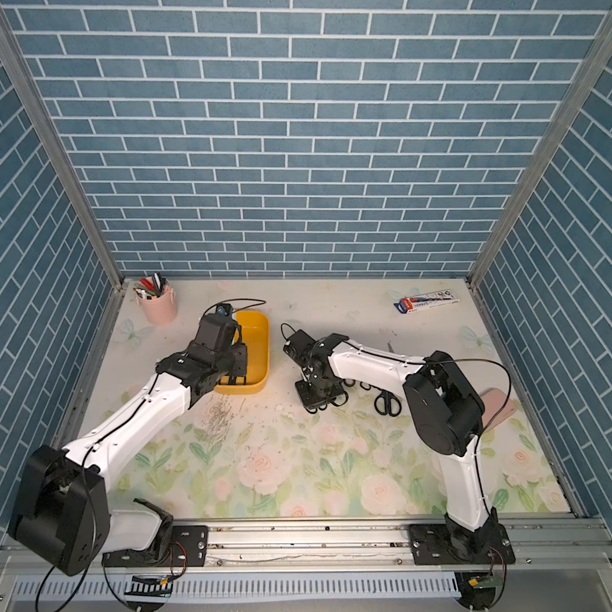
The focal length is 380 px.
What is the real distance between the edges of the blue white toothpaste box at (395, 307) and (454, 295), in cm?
19.5
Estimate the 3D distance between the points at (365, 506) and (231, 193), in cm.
84.0
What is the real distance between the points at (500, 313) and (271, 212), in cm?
76.2
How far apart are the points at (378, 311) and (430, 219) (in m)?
0.31
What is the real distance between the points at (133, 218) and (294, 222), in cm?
46.7
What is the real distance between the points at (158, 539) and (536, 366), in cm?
97.4
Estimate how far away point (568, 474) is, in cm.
88.3
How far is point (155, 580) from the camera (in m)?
0.73
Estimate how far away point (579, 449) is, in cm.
84.5
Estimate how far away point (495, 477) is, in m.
0.84
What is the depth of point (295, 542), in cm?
76.9
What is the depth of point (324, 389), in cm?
82.4
